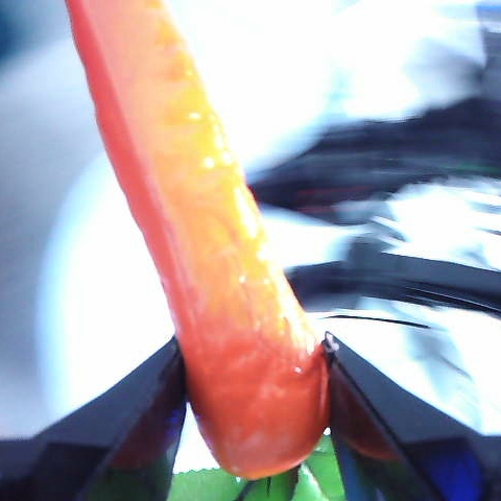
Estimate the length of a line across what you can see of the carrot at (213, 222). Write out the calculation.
Real span ≈ 3.0 cm
Opposite edges: (147, 245), (258, 208)
Span in the image = √((258 - 147)² + (245 - 208)²) = 117 px
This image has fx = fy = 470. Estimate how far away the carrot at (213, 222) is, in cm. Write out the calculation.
Distance = focal length · real span / span in the image = 470 · 3.0 / 117 = 12.1 cm
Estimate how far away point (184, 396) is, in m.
0.127
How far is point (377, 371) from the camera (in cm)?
10.5
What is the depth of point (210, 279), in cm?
11.2
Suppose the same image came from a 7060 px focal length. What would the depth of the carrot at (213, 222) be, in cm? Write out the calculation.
Distance = focal length · real span / span in the image = 7060 · 3.0 / 117 = 181.0 cm
